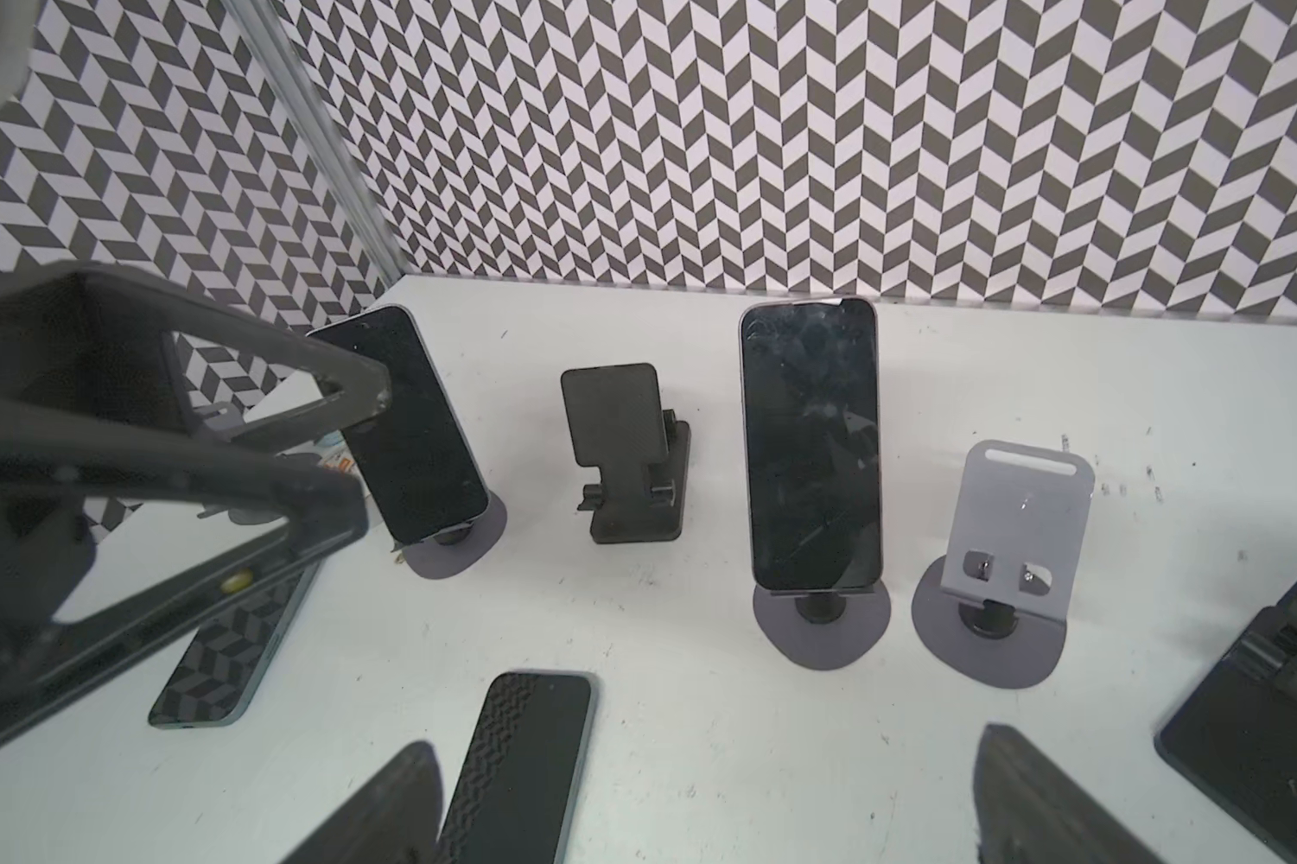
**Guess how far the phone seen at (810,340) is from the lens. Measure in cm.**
29

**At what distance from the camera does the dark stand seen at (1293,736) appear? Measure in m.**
0.28

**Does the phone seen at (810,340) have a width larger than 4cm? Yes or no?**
Yes.

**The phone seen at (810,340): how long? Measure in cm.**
14

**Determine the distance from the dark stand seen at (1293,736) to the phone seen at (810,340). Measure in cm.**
29

